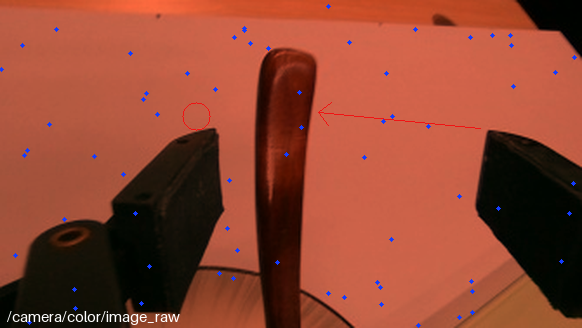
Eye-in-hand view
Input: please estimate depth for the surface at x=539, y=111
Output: 0.394 m
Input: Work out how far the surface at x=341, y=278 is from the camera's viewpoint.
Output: 0.208 m
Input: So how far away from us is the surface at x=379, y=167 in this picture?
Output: 0.258 m
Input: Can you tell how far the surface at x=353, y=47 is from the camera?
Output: 0.308 m
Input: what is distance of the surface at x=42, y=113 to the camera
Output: 0.185 m
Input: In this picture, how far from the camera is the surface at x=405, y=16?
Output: 0.412 m
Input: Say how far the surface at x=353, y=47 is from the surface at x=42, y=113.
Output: 0.222 m
